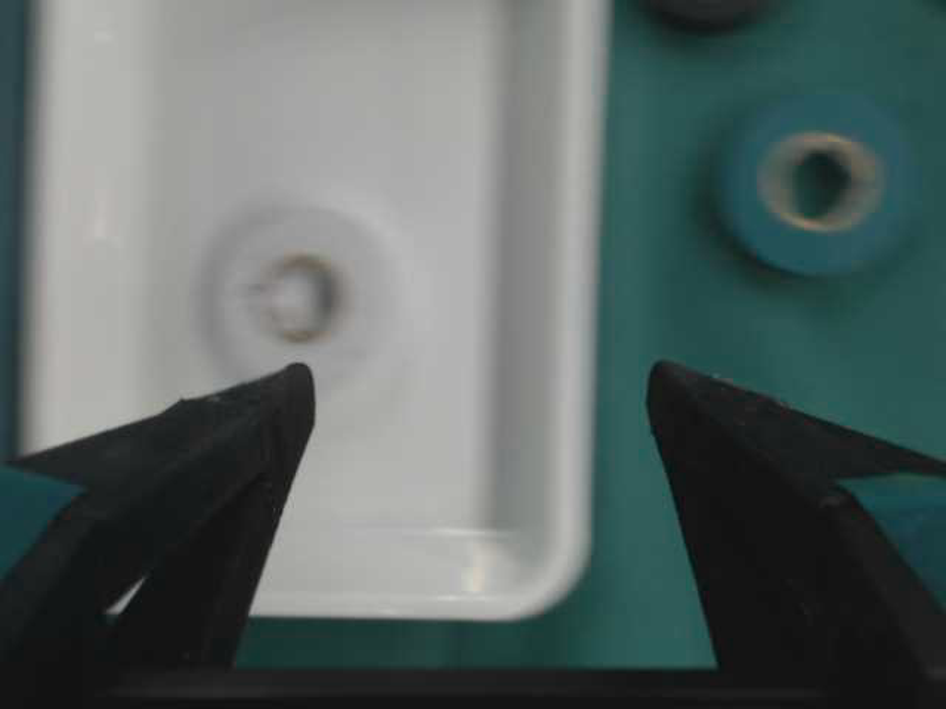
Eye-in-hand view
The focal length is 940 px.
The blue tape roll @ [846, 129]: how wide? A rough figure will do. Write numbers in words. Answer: Seven centimetres
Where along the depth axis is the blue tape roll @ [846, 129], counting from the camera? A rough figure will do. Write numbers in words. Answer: Thirty-seven centimetres
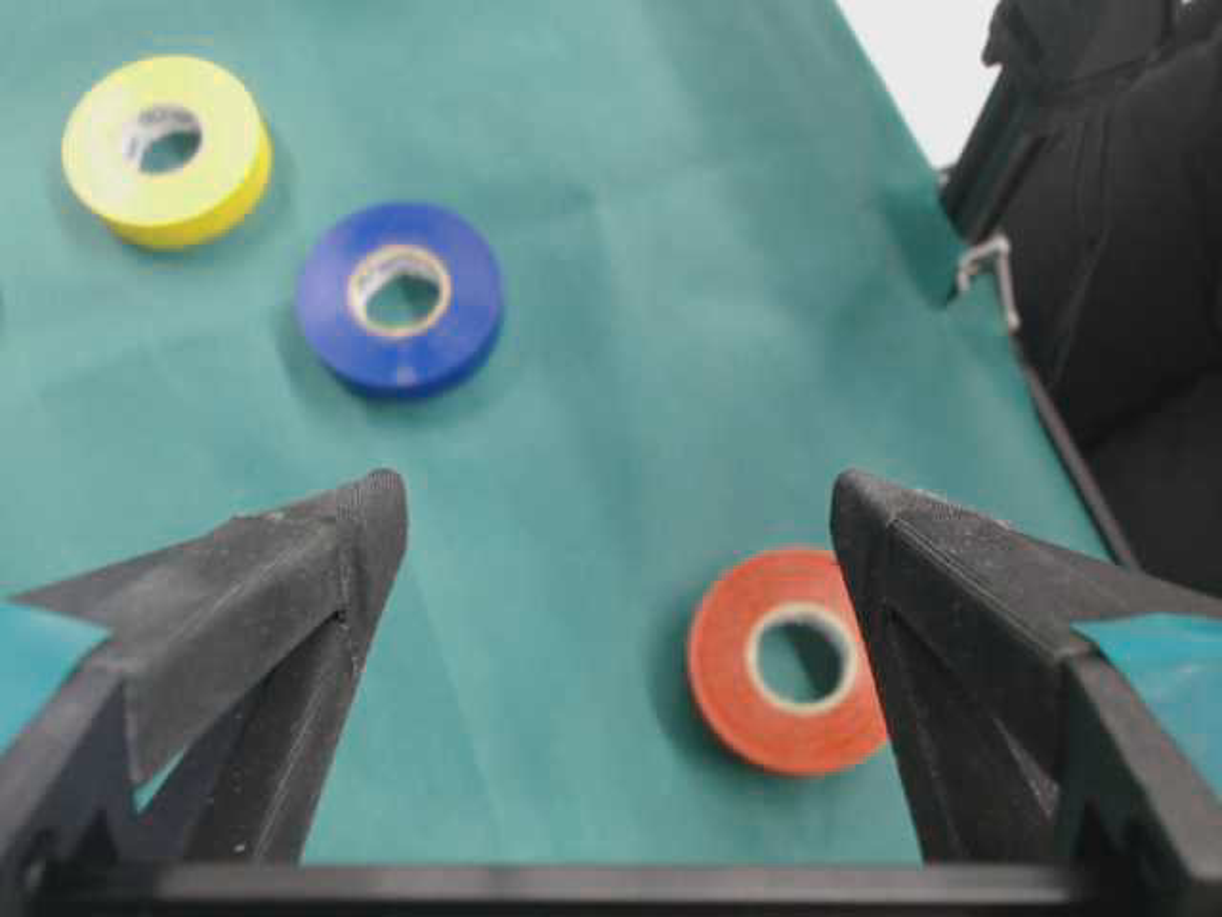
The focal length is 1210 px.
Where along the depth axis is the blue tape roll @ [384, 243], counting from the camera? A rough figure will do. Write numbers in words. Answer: Forty-six centimetres
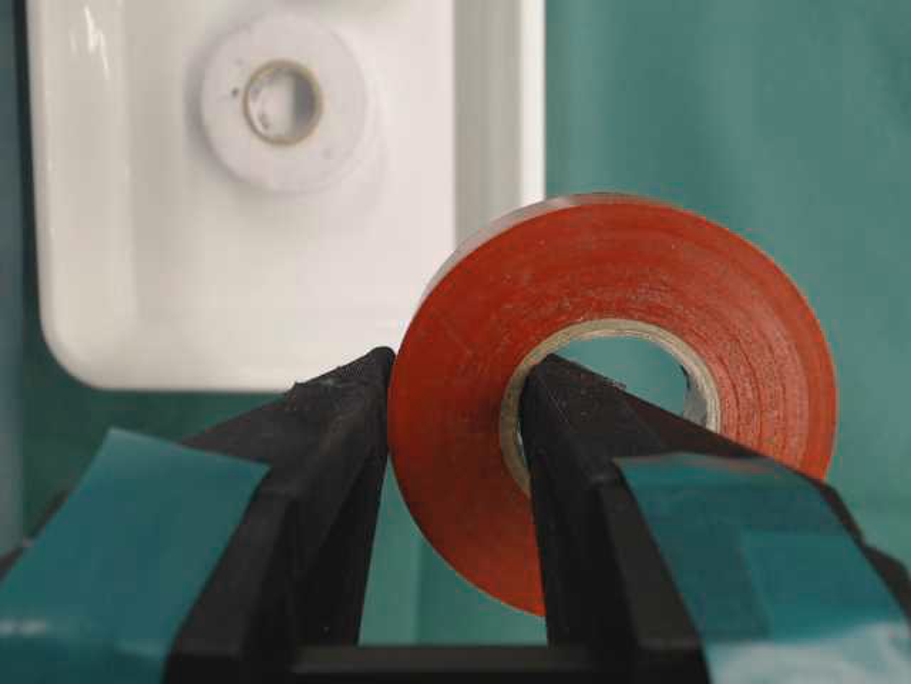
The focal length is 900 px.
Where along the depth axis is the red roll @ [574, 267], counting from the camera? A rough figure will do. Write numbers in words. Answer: Fourteen centimetres
